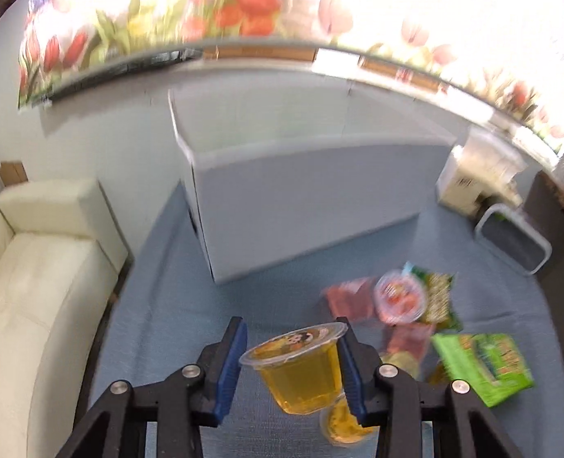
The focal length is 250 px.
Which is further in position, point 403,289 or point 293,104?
point 293,104

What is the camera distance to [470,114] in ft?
1.44

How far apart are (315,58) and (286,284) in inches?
17.93

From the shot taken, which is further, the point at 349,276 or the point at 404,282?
the point at 349,276

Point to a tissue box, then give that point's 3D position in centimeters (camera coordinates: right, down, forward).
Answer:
(474, 179), at (28.8, -8.5, 29.4)

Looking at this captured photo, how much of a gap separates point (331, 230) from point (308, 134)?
21.4 cm

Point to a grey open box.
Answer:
(315, 196)

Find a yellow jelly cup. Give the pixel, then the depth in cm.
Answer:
[301,374], 9.0 cm

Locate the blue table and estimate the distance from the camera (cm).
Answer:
[171, 302], 20.1 cm

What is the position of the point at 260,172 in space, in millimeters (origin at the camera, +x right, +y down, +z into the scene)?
(-14, -37, 159)

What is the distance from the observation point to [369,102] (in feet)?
1.12

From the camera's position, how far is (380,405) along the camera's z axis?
2.30 inches

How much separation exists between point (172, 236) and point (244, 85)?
0.704 ft

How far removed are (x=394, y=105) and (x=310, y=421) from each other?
0.38 metres

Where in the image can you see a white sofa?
[29, 282]

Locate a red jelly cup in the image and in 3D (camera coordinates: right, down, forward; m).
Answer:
(400, 298), at (0.098, 0.056, 0.186)

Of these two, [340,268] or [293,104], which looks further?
[293,104]

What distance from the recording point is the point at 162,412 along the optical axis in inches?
2.00

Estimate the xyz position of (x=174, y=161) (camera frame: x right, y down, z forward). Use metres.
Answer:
(-0.250, -0.164, 0.537)

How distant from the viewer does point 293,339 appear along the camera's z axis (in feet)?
0.33

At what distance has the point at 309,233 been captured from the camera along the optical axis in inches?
9.06

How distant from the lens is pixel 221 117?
0.31m

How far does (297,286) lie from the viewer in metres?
0.22
